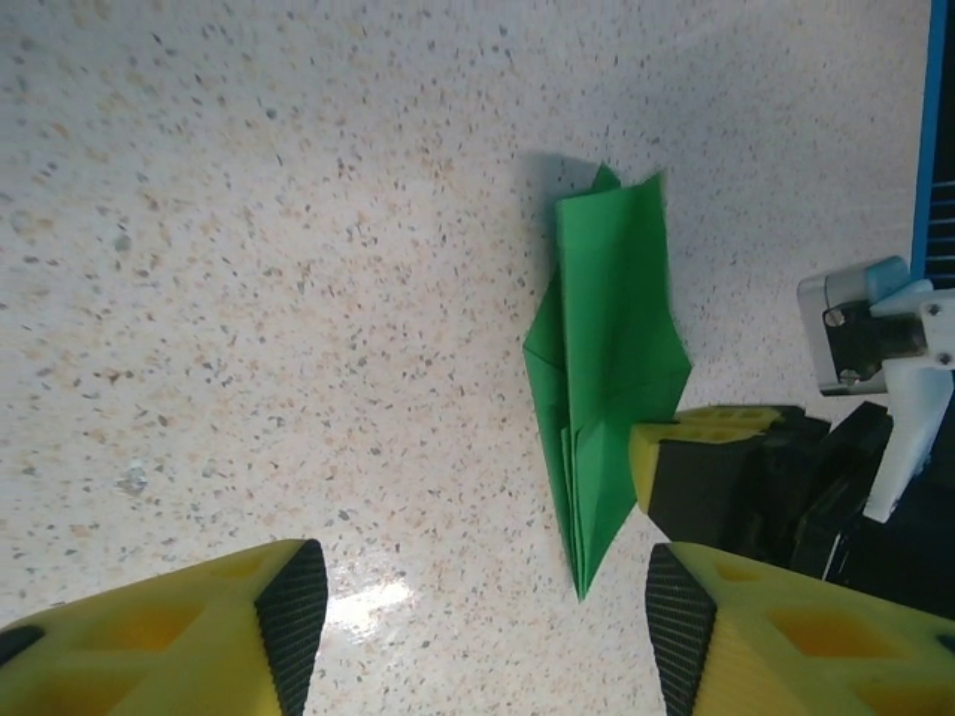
* **the paper located at (605, 358) lateral offset from jaws (cm; count right as positive):** +5.8
